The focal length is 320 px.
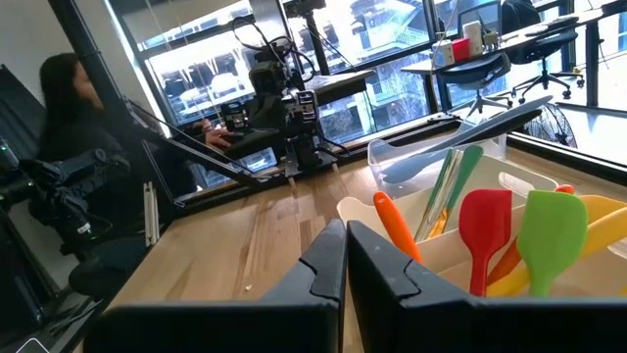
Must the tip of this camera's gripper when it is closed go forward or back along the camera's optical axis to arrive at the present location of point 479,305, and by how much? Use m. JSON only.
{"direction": "back", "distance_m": 0.074}

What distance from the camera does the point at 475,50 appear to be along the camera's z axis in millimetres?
2249

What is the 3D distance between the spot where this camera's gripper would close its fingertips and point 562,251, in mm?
190

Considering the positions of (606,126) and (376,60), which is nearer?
(606,126)

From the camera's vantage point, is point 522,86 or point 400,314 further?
point 522,86

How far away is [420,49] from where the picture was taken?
358.8 centimetres

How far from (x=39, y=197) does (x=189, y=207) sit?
321mm

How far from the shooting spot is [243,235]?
570 millimetres

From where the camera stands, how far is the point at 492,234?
9.65 inches

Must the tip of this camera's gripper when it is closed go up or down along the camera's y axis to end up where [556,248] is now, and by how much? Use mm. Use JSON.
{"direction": "down", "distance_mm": 31}

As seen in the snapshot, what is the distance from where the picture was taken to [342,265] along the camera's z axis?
72 millimetres

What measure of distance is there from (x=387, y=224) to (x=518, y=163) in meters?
0.359

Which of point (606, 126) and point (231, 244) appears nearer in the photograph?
point (231, 244)

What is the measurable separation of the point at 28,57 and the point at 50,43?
0.706 feet

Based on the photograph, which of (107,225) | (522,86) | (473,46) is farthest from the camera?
(522,86)

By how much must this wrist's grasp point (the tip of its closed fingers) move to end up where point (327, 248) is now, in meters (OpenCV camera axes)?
(-0.008, 0.000, -0.028)

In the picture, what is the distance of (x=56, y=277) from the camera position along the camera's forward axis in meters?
2.450

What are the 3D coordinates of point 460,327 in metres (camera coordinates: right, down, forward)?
(0.017, 0.018, 0.038)

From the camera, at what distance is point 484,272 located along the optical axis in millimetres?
238

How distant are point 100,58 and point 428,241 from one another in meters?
0.727

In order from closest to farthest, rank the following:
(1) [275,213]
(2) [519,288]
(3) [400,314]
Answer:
1. (3) [400,314]
2. (2) [519,288]
3. (1) [275,213]

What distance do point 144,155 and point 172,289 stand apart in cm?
36.6

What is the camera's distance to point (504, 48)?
2284mm

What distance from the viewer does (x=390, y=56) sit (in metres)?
3.555

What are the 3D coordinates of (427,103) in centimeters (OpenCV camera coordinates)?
(90.4, -60.7, 264.0)

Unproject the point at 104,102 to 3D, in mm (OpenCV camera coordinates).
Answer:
(-453, -156, 662)

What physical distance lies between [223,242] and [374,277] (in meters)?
0.539
